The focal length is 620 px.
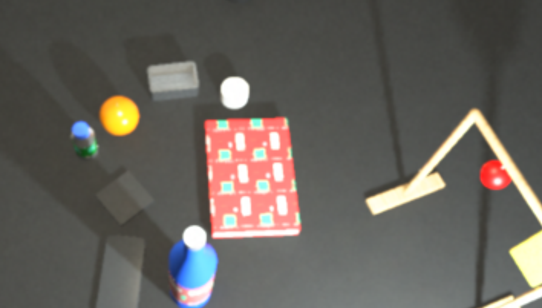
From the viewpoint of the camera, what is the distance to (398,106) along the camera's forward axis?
1.387 m

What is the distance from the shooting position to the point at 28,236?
114.1 cm

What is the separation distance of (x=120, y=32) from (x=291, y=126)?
1.426 feet

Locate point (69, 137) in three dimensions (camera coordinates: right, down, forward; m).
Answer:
(-0.415, -0.035, 1.247)

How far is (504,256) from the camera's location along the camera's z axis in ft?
4.148

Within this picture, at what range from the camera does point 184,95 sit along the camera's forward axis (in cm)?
131.9

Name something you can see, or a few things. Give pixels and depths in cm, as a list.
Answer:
- phone (120,278): 112.4 cm
- tray (173,81): 133.6 cm
- book (251,178): 123.8 cm

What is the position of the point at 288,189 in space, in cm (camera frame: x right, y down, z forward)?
(3.1, 7.0, 123.8)

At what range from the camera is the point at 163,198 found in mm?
1216

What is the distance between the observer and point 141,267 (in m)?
1.139

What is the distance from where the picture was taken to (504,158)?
0.978 meters

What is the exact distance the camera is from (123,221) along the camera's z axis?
117.4 centimetres

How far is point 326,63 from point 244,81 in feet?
0.662
